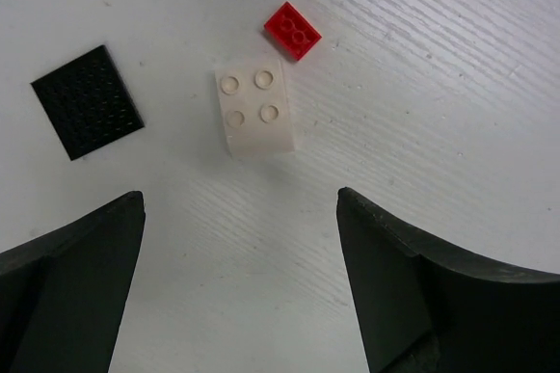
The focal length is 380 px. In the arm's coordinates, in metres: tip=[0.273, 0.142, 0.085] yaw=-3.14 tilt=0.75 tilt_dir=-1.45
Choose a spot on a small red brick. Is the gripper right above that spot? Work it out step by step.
Small red brick: at (292, 30)
Spot straight below the gripper: (255, 170)
Gap right in the picture ≈ 0.020 m
Gap up in the picture ≈ 0.070 m
Picture right, in the arm's axes = (cos(yaw), sin(yaw)) = (cos(-3.14), sin(-3.14)) = (-1.000, -0.002)
Picture up, in the arm's axes = (-sin(yaw), cos(yaw)) = (0.002, -1.000)
Move = gap right × picture right + gap up × picture up = 0.020 × (-1.000, -0.002) + 0.070 × (0.002, -1.000) = (-0.020, -0.070) m
Goal = tip + move = (0.273, 0.142) + (-0.020, -0.070) = (0.253, 0.072) m
Length of the move = √((-0.020)² + (-0.070)²) = 0.073 m
Lined up (within 0.02 m)? 0.073 ≥ 0.02, so no
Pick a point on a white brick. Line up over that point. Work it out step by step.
White brick: at (253, 107)
Spot straight below the gripper: (255, 170)
Gap right in the picture ≈ 0.002 m
Gap up in the picture ≈ 0.034 m
Picture right, in the arm's axes = (cos(yaw), sin(yaw)) = (cos(-3.14), sin(-3.14)) = (-1.000, -0.002)
Picture up, in the arm's axes = (-sin(yaw), cos(yaw)) = (0.002, -1.000)
Move = gap right × picture right + gap up × picture up = 0.002 × (-1.000, -0.002) + 0.034 × (0.002, -1.000) = (-0.002, -0.034) m
Goal = tip + move = (0.273, 0.142) + (-0.002, -0.034) = (0.271, 0.108) m
Length of the move = √((-0.002)² + (-0.034)²) = 0.034 m
Lined up before the move (within 0.02 m)? 0.034 ≥ 0.02, so no
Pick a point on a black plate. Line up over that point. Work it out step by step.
Black plate: at (88, 102)
Spot straight below the gripper: (255, 170)
Gap right in the picture ≈ -0.088 m
Gap up in the picture ≈ 0.037 m
Picture right, in the arm's axes = (cos(yaw), sin(yaw)) = (cos(-3.14), sin(-3.14)) = (-1.000, -0.002)
Picture up, in the arm's axes = (-sin(yaw), cos(yaw)) = (0.002, -1.000)
Move = gap right × picture right + gap up × picture up = -0.088 × (-1.000, -0.002) + 0.037 × (0.002, -1.000) = (0.088, -0.037) m
Goal = tip + move = (0.273, 0.142) + (0.088, -0.037) = (0.361, 0.105) m
Length of the move = √(0.088² + (-0.037)²) = 0.095 m
Lined up before the move (within 0.02 m)? 0.095 ≥ 0.02, so no
